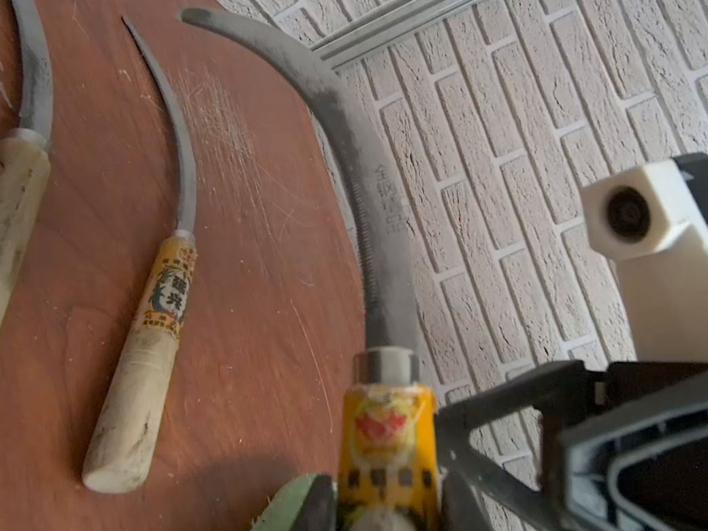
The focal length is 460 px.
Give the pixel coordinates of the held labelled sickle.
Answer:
(378,231)

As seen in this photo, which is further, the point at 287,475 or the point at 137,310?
the point at 287,475

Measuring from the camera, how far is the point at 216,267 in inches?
12.94

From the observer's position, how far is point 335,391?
0.45 meters

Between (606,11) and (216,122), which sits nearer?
(216,122)

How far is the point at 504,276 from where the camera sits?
2.110 feet

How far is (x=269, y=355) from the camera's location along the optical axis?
1.171 feet

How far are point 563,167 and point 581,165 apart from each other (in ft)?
0.08

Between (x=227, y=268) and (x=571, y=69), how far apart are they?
544 millimetres

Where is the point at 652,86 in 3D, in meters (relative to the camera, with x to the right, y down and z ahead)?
(0.407, -0.228, 0.576)

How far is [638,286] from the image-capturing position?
0.19 meters

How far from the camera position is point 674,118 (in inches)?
22.39

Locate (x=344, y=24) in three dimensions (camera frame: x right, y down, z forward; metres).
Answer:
(-0.013, -0.333, 0.655)

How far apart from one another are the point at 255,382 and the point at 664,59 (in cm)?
63.9

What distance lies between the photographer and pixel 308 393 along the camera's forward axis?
39.6 cm

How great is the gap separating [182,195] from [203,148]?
2.75 inches

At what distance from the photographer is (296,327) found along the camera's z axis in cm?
41.3

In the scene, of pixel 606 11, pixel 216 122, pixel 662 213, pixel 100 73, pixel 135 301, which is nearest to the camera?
pixel 662 213
